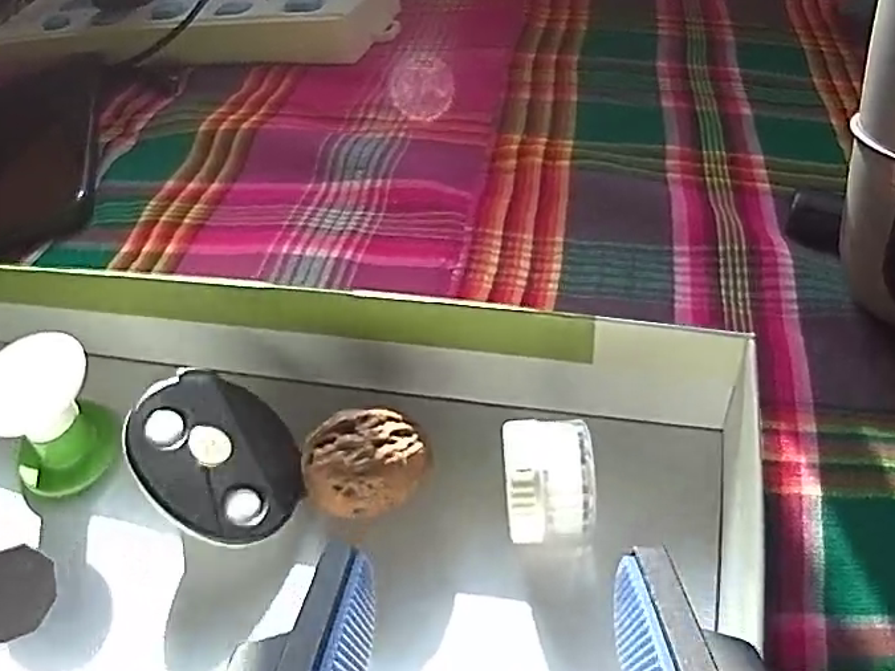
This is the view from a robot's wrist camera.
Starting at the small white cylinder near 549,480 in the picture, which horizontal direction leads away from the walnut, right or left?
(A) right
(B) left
A

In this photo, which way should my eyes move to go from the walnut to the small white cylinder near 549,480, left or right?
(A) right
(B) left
A

